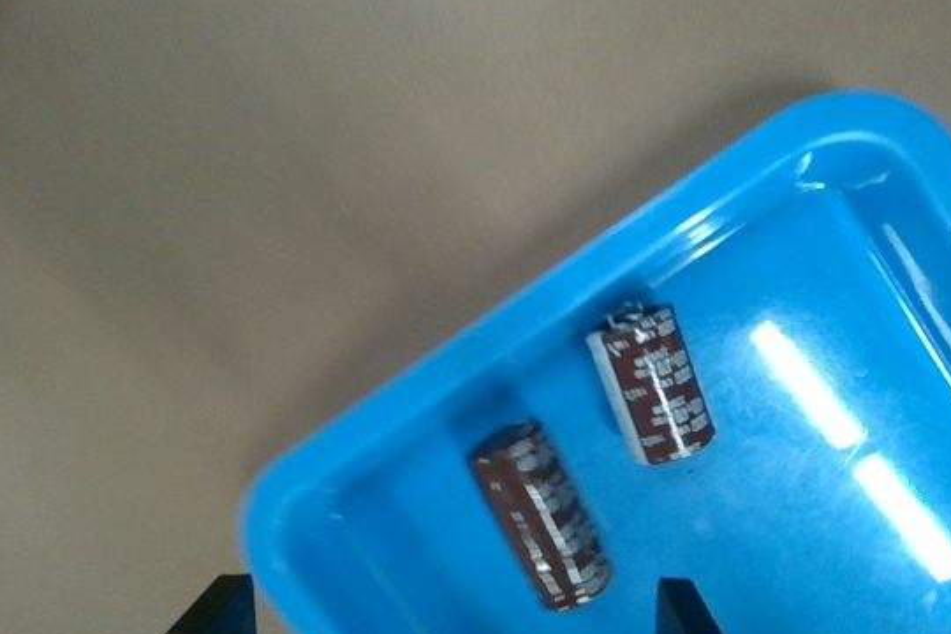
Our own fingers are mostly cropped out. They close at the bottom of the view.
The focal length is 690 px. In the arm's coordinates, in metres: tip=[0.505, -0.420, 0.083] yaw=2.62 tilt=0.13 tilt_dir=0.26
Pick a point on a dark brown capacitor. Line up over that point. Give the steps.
Dark brown capacitor: at (530, 493)
Spot straight below the gripper: (485, 509)
Gap right in the picture ≈ 0.016 m
Gap up in the picture ≈ 0.007 m
Picture right, in the arm's axes = (cos(yaw), sin(yaw)) = (cos(2.62), sin(2.62)) = (-0.867, 0.498)
Picture up, in the arm's axes = (-sin(yaw), cos(yaw)) = (-0.498, -0.867)
Move = gap right × picture right + gap up × picture up = 0.016 × (-0.867, 0.498) + 0.007 × (-0.498, -0.867) = (-0.017, 0.002) m
New position = tip + move = (0.505, -0.420) + (-0.017, 0.002) = (0.488, -0.418) m
Distance to move = √((-0.017)² + 0.002²) = 0.017 m
Lined up to begin with (within 0.02 m)? 0.017 < 0.02, so yes
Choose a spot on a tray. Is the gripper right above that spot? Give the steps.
Tray: at (863, 520)
Spot straight below the gripper: (485, 509)
Gap right in the picture ≈ 0.132 m
Gap up in the picture ≈ -0.013 m
Picture right, in the arm's axes = (cos(yaw), sin(yaw)) = (cos(2.62), sin(2.62)) = (-0.867, 0.498)
Picture up, in the arm's axes = (-sin(yaw), cos(yaw)) = (-0.498, -0.867)
Move = gap right × picture right + gap up × picture up = 0.132 × (-0.867, 0.498) + (-0.013) × (-0.498, -0.867) = (-0.108, 0.077) m
New position = tip + move = (0.505, -0.420) + (-0.108, 0.077) = (0.397, -0.343) m
Distance to move = √((-0.108)² + 0.077²) = 0.133 m
Lined up (within 0.02 m)? 0.133 ≥ 0.02, so no
